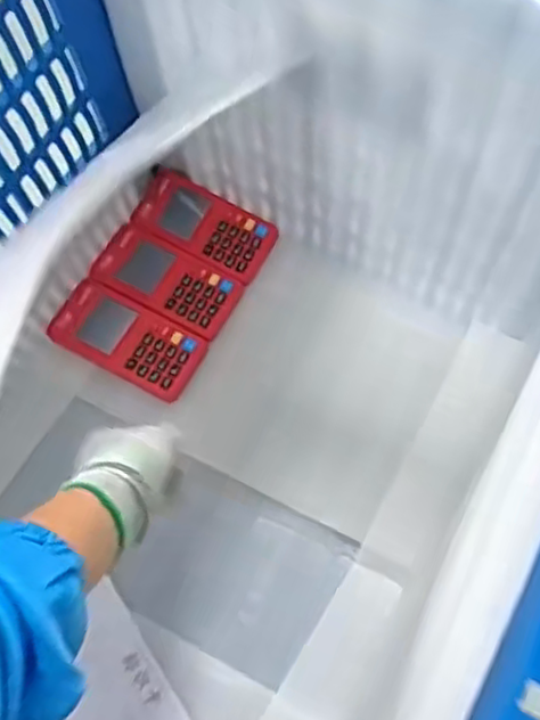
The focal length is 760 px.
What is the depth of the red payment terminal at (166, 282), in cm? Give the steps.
Edge pixels: (105, 248), (230, 315)
True size: about 13.9 cm
Apparent size = sqrt((230 - 105)^2 + (315 - 248)^2) = 142 px
Depth = focal length * true size / apparent size = 760 * 13.9 / 142 = 74.4 cm
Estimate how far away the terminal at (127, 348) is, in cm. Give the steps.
Edge pixels: (61, 305), (192, 375)
True size: about 14.0 cm
Apparent size = sqrt((192 - 61)^2 + (375 - 305)^2) = 149 px
Depth = focal length * true size / apparent size = 760 * 14.0 / 149 = 71.4 cm
